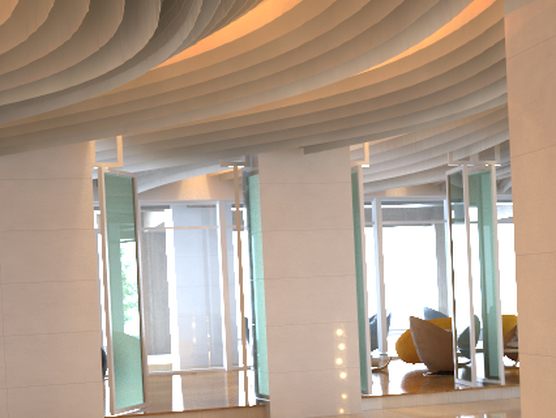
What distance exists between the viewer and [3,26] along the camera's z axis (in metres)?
10.0

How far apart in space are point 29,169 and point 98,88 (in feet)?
16.0

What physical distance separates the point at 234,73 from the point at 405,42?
2728mm

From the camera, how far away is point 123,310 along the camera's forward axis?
15.8 meters

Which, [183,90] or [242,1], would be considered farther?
[183,90]

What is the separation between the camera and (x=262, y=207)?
50.8 ft

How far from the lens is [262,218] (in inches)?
610

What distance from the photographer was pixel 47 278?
49.8ft

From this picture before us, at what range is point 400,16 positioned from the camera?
8.62 metres

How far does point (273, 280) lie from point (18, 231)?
3.21 m

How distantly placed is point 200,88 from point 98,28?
2772 millimetres

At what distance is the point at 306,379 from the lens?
608 inches

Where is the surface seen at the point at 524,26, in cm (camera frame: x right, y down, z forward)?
(151, -112, 709)

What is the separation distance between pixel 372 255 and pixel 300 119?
9969 mm

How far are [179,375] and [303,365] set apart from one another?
7.04 metres

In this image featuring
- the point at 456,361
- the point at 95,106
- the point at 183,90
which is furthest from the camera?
the point at 456,361

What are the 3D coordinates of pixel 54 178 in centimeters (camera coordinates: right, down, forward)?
(-278, -36, 1528)

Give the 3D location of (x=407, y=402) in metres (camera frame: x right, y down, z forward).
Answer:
(1.80, 2.71, 16.02)

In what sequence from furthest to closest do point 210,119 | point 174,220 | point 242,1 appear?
point 174,220 → point 210,119 → point 242,1

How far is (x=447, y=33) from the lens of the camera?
10.4 metres

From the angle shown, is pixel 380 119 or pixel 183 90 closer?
pixel 183 90

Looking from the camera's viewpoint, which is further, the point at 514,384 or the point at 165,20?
the point at 514,384

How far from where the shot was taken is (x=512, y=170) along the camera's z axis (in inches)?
287
